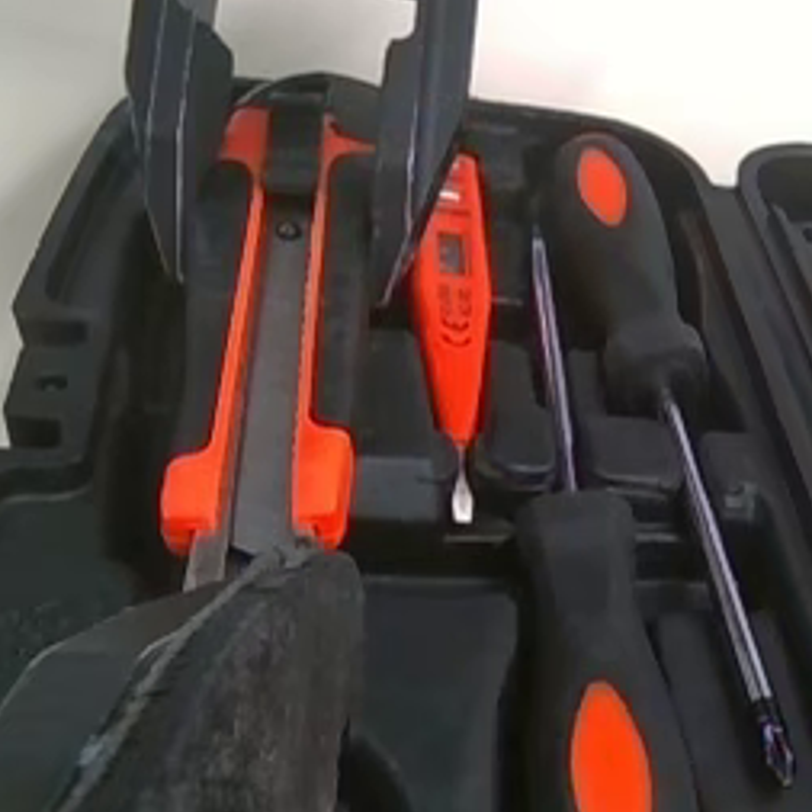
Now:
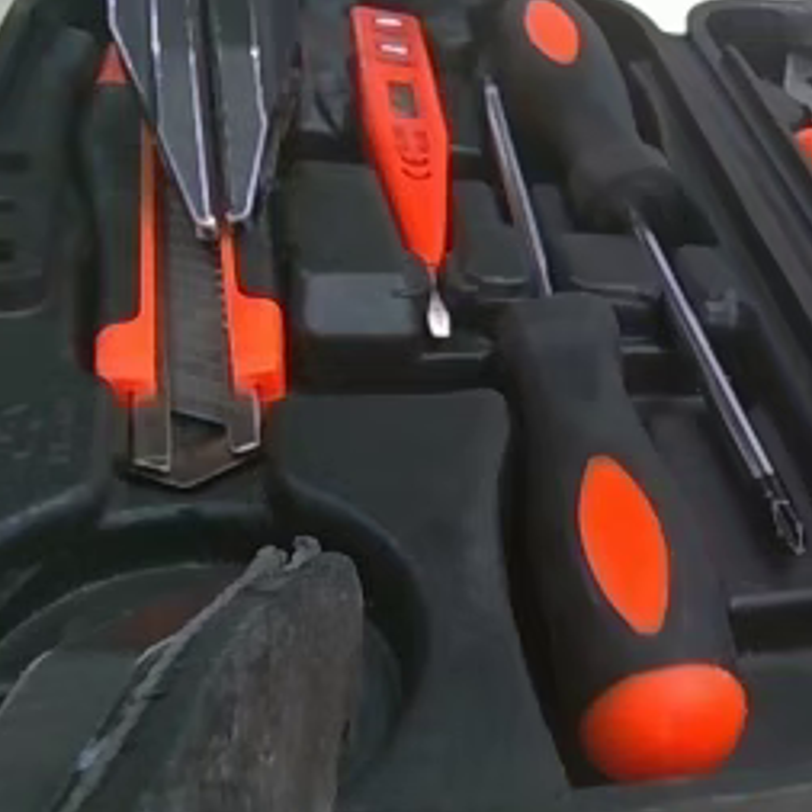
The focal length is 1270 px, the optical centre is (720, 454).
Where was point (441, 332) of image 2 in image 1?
[464, 517]
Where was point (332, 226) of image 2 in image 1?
[369, 403]
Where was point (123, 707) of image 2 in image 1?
on the gripper
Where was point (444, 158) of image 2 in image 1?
[485, 322]
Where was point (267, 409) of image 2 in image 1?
hidden
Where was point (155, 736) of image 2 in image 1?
on the gripper
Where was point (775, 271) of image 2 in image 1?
[788, 467]
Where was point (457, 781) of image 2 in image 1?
out of view
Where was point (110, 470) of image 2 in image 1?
hidden
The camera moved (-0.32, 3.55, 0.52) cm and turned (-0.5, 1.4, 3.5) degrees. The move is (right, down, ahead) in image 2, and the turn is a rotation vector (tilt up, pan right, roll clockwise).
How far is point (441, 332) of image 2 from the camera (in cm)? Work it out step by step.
In image 1: (464, 517)
Lens distortion: small
Corrected for the turn = (464, 517) rotated by (0.5, -1.4, -3.5) degrees = (436, 523)
Shift in y = 523 − 332 = 191 px
Pixels from centre = 523 − 454 = 69 px
Depth = (focal length × move down − pixels from centre × move ahead) ÷ shift = (1270 × 3.55 − 69 × 0.52) ÷ 191 = (4508.5 − 35.88) ÷ 191 = 4472.62 ÷ 191 = 23.4 cm
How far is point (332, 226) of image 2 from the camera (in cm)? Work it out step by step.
In image 1: (369, 403)
Lens distortion: small
Corrected for the turn = (369, 403) rotated by (0.5, -1.4, -3.5) degrees = (332, 414)
Shift in y = 414 − 226 = 188 px
Pixels from centre = 414 − 454 = -40 px
Depth = (focal length × move down − pixels from centre × move ahead) ÷ shift = (1270 × 3.55 − (-40) × 0.52) ÷ 188 = (4508.5 − (-20.8)) ÷ 188 = 4529.3 ÷ 188 = 24.1 cm
